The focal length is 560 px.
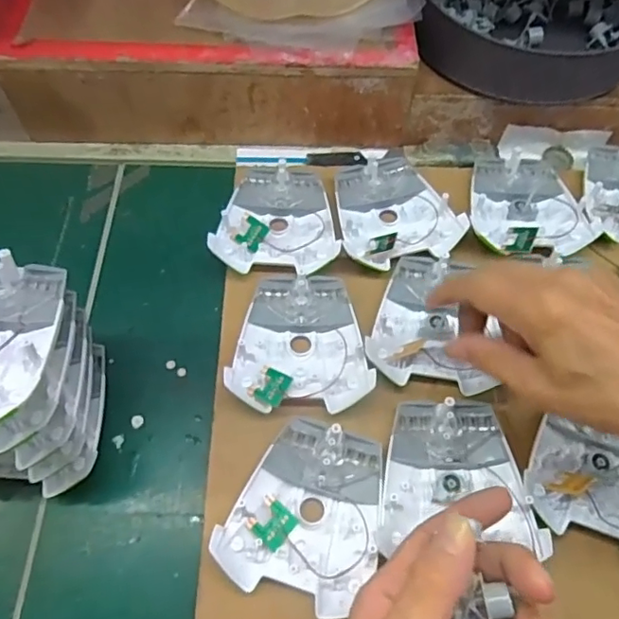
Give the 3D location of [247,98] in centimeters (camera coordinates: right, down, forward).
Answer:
(-5.4, -18.2, 47.9)

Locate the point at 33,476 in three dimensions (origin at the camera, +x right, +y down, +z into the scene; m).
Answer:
(-0.170, 0.103, 0.341)

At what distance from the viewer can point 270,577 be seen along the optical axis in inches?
13.19

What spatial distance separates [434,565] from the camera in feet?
0.82

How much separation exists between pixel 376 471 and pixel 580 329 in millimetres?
164

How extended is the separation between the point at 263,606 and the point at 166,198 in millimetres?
338

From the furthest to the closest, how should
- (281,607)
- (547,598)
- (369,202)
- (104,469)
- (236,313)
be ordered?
1. (369,202)
2. (236,313)
3. (104,469)
4. (281,607)
5. (547,598)

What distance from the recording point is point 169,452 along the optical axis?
392 millimetres

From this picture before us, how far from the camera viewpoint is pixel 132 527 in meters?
0.37

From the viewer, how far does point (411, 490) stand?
367 millimetres

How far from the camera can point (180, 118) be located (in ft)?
1.65

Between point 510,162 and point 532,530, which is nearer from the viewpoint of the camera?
point 532,530

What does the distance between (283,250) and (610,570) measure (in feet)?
1.04

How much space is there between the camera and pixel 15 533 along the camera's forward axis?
364 mm

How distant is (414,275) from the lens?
44.0 centimetres

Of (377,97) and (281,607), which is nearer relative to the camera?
(281,607)

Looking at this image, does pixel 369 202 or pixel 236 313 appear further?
pixel 369 202

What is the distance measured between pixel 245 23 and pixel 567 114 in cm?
29.2

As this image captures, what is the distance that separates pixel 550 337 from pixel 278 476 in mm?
195

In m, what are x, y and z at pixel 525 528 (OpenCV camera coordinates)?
(0.133, 0.135, 0.342)

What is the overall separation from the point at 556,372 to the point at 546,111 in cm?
31.3

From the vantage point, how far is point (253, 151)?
52.8 cm

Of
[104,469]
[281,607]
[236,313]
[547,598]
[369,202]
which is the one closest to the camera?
[547,598]
